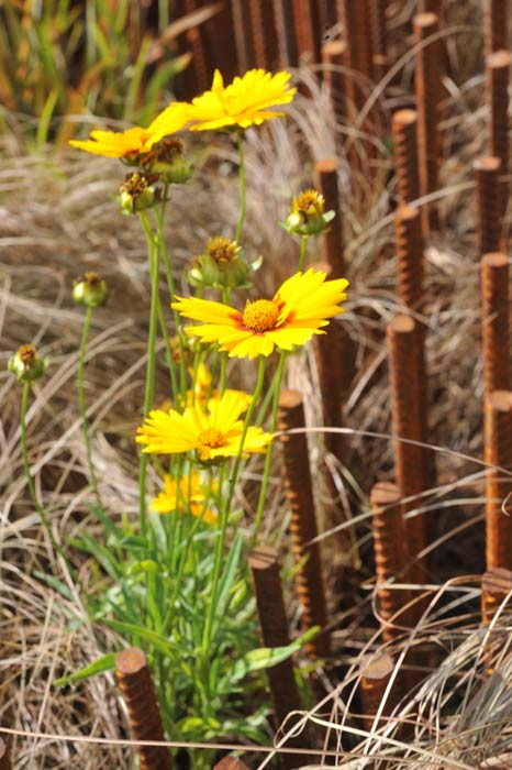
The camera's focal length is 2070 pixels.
the flower bud located at (x=308, y=215) width across: 1.5 centimetres.
the flower bud located at (x=308, y=215) depth (from camera): 69.6 centimetres.
the yellow flower located at (x=267, y=317) estimated length: 5.0 centimetres.
the yellow flower located at (x=267, y=317) range from camera: 64.7 centimetres.
